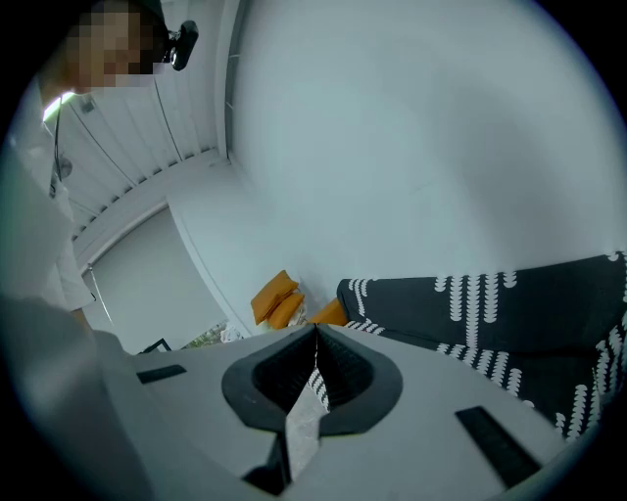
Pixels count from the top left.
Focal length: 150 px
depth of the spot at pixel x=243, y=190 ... 72.1 inches
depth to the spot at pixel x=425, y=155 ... 14.2 inches
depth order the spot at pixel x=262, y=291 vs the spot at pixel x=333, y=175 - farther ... The spot at pixel x=262, y=291
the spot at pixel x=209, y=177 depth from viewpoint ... 66.3 inches
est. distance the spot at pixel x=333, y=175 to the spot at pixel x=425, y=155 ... 17.7 inches
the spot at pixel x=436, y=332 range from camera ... 19.9 inches
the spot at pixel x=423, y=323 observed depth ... 22.0 inches
